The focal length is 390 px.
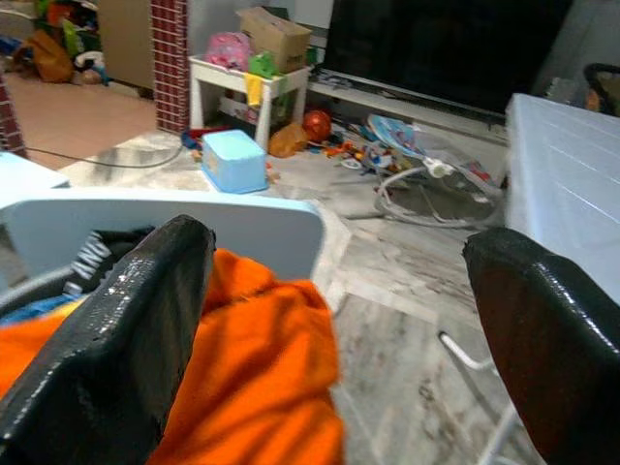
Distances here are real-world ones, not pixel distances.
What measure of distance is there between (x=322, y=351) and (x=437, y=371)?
94.2 centimetres

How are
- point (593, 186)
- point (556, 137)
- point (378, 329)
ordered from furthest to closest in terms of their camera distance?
point (378, 329), point (556, 137), point (593, 186)

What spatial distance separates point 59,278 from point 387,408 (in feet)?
2.802

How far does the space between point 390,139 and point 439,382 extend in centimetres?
95.7

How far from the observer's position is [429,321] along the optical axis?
4.242 ft

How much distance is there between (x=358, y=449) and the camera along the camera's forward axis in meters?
0.914

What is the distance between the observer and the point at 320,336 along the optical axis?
330 mm

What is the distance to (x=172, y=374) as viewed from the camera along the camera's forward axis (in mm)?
77

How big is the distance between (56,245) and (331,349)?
35.3cm

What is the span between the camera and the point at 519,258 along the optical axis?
3.10 inches

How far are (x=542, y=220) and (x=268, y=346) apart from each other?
263mm

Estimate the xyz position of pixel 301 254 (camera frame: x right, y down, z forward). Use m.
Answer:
(-0.010, 0.035, 0.539)

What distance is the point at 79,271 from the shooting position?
0.425 m

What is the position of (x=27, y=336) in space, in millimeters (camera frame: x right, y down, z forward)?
(-187, 72, 264)

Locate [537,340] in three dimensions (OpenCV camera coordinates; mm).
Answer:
(41, 20, 72)

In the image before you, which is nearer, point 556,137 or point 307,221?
point 307,221

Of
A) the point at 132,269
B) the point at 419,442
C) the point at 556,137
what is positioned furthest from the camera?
the point at 419,442

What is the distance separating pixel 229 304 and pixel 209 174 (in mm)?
1588

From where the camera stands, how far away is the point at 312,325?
329 millimetres

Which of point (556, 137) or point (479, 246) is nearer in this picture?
point (479, 246)

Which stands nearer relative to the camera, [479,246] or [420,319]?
[479,246]

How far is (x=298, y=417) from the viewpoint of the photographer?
266 mm

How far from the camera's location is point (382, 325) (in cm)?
124.4
